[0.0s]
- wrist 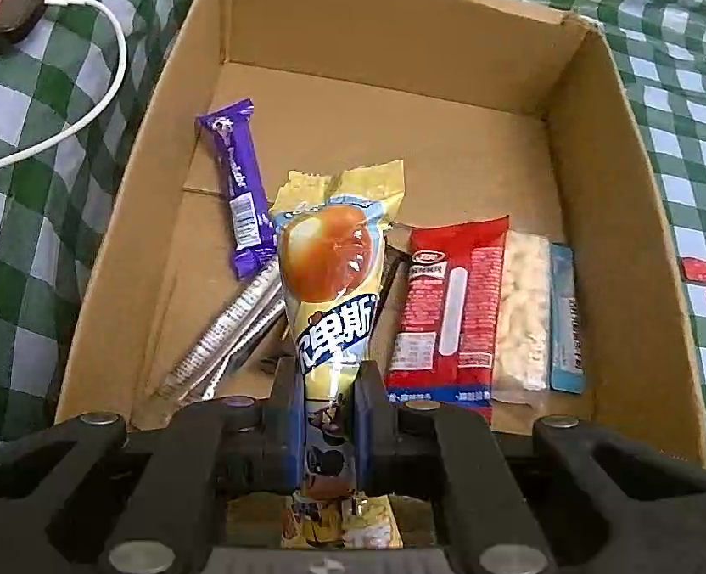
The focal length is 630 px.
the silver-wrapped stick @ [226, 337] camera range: 33.0 centimeters
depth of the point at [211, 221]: 38.0 centimeters
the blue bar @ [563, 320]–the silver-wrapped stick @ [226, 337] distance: 20.2 centimeters
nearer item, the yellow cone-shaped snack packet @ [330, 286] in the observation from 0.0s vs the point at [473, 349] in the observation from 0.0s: the yellow cone-shaped snack packet @ [330, 286] in the observation from 0.0s
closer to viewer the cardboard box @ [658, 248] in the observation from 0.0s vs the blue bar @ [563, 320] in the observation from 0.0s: the cardboard box
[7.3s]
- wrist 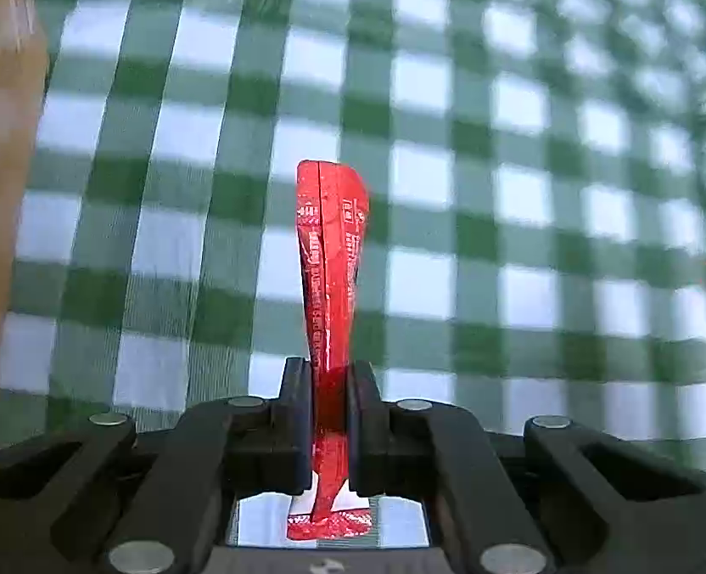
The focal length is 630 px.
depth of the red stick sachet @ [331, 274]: 14.4 centimeters
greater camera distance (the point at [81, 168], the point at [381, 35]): the point at [381, 35]
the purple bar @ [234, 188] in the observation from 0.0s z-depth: 36.6 centimeters
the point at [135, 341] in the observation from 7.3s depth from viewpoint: 24.4 centimeters
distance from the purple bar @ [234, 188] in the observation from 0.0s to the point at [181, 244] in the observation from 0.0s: 4.7 centimeters
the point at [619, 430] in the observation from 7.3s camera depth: 29.0 centimeters
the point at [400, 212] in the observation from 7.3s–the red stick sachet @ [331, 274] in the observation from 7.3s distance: 15.7 centimeters
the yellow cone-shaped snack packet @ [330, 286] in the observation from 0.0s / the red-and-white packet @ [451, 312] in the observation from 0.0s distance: 21.1 centimeters
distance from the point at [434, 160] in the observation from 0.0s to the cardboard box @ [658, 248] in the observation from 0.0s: 18.2 centimeters
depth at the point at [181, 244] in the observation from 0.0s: 36.8 centimeters
